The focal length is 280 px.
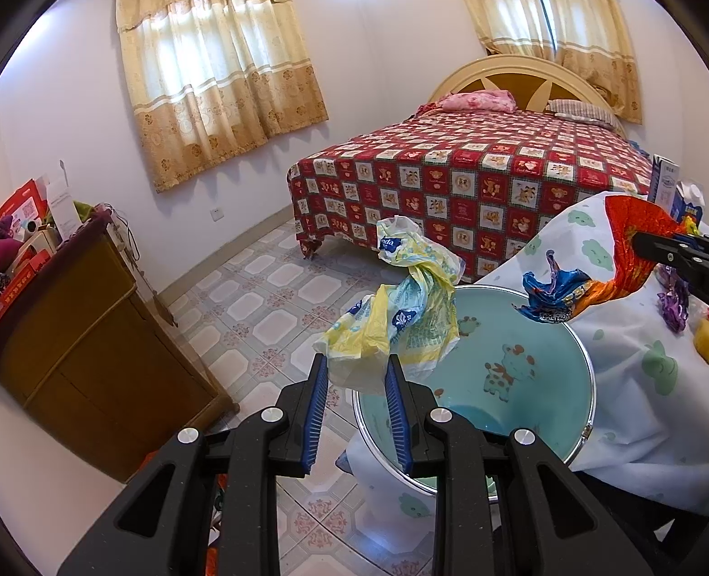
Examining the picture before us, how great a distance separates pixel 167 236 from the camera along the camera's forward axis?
1541 millimetres

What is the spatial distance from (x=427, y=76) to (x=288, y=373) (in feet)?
9.409

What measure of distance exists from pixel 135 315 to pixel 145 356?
0.428 feet

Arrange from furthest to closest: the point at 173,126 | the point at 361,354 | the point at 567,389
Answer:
the point at 173,126 → the point at 567,389 → the point at 361,354

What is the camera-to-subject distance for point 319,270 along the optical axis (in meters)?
1.517

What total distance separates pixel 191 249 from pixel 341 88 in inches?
76.49

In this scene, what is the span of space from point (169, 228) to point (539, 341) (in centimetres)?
197.1

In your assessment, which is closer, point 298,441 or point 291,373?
point 298,441

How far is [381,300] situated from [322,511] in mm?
768

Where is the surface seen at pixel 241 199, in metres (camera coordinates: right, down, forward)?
(-0.834, -0.662, 1.887)

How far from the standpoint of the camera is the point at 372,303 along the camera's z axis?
13.0cm

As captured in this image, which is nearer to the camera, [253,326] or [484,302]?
[484,302]

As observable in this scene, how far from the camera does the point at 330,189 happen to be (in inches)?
46.34

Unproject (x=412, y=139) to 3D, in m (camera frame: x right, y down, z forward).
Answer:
(0.244, -0.627, 1.047)

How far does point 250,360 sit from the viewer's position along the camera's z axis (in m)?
1.107

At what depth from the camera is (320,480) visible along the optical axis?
668 millimetres

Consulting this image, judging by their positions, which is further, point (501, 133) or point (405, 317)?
point (501, 133)

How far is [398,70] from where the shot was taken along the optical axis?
2267mm

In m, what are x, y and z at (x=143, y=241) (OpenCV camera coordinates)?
(-1.359, -0.307, 1.411)

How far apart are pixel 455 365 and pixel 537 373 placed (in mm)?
115

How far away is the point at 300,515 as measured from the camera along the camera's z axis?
0.583m

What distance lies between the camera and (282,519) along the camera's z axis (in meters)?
0.578

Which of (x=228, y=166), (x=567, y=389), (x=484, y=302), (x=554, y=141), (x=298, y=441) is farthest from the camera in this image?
(x=228, y=166)
